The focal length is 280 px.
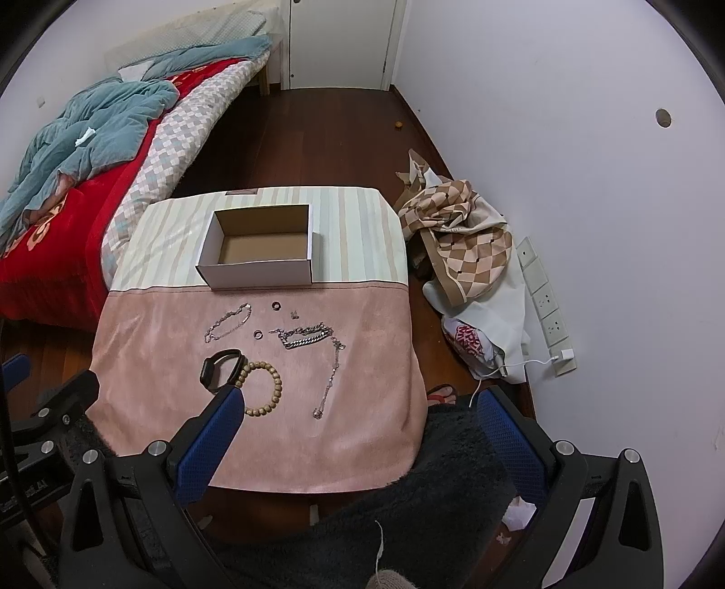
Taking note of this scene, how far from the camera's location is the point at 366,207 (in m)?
0.537

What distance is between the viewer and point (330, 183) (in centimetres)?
122.0

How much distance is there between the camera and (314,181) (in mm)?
1213

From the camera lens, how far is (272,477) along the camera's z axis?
12.24 inches

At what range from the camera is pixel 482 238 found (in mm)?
806

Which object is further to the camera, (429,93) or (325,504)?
(429,93)

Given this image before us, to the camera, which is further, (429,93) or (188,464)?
(429,93)

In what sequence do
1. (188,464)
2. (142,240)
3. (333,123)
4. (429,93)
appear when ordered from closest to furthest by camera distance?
(188,464), (142,240), (429,93), (333,123)

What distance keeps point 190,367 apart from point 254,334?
119 millimetres

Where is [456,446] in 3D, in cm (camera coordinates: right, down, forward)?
(12.0, 17.5, 30.7)

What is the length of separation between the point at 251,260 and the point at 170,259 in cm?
17.5

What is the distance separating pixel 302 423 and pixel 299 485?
88mm

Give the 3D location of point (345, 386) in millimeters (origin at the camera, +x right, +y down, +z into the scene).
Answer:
(-21, 111, 383)

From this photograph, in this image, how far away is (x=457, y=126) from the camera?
1073mm

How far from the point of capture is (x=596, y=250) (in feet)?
1.625

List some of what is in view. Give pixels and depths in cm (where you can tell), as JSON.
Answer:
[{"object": "thin silver bracelet", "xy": [227, 323]}, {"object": "black wristband", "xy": [221, 369], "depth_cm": 36.9}, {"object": "dark fuzzy rug", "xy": [453, 499], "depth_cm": 25.5}, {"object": "wall power strip", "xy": [548, 308], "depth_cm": 69.1}, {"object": "cloth-covered table", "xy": [150, 363], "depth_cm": 35.2}, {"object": "wooden bead bracelet", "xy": [265, 388]}]

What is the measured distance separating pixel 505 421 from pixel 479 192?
115.4 centimetres

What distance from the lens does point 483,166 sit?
0.951 metres
